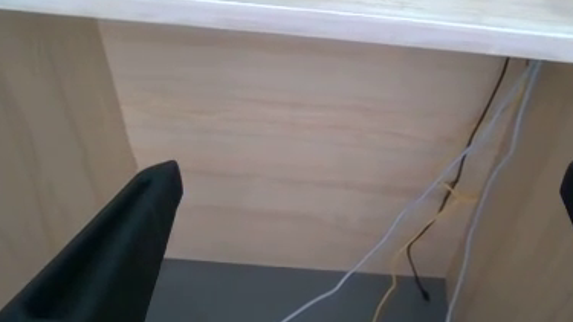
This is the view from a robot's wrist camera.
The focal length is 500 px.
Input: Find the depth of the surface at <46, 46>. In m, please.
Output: 0.769
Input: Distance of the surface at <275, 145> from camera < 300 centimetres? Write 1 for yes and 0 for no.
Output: 1
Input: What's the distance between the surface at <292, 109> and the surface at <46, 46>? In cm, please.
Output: 41.1
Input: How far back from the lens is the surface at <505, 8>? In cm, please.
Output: 32.3
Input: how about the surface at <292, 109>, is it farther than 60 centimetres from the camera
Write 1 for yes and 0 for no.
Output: 1
